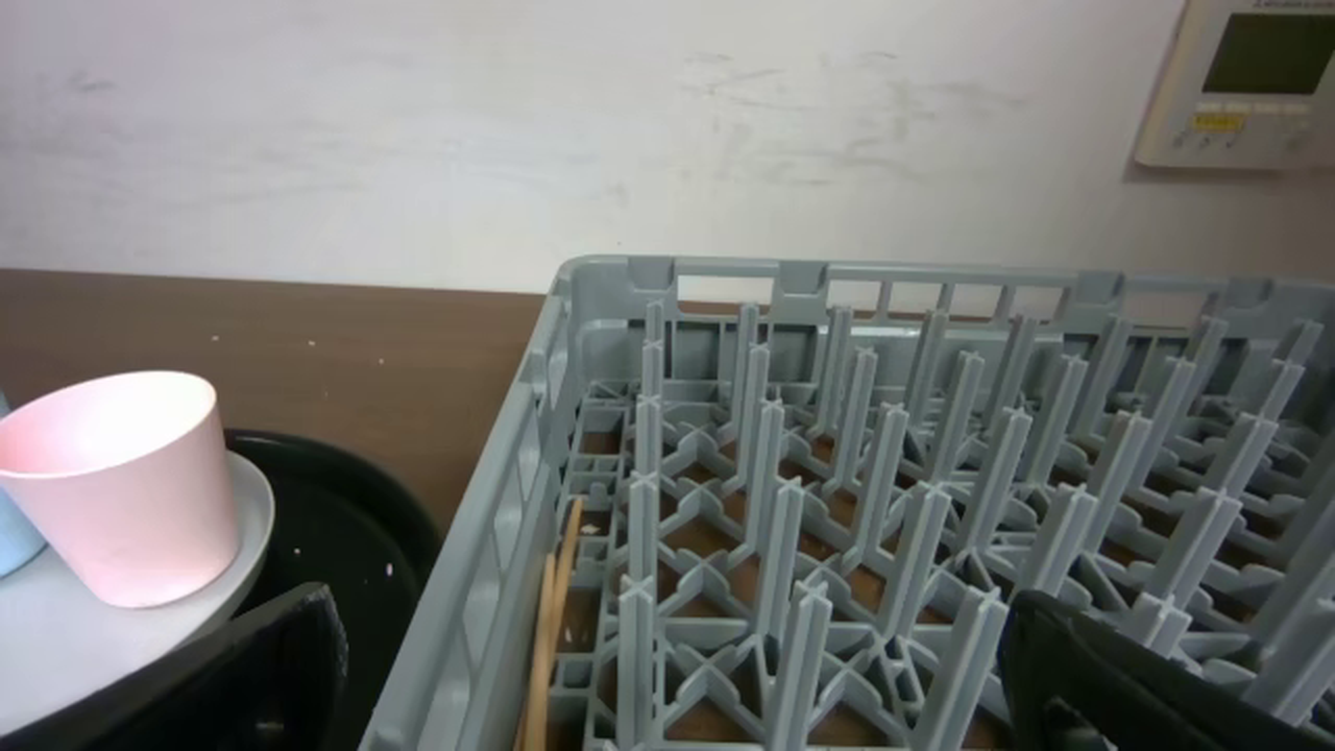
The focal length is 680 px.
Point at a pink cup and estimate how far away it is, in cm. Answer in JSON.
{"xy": [155, 541], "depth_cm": 27.5}
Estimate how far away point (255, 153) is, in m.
0.590
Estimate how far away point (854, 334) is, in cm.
45.0
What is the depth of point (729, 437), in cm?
41.3
